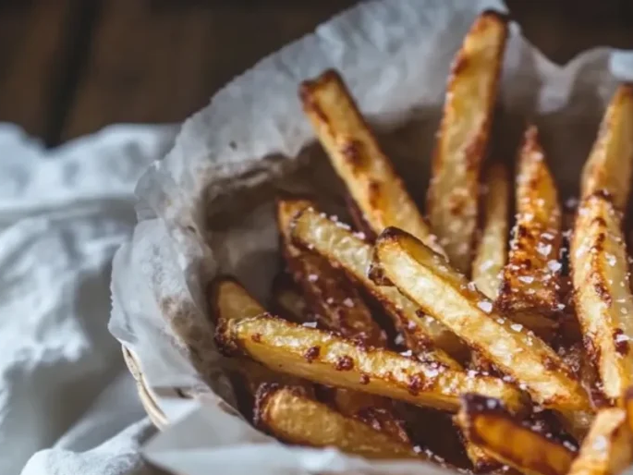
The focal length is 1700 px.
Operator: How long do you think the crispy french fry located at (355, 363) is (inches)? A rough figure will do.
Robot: Based on the photo, the length of the crispy french fry located at (355, 363) is estimated at 3 inches.
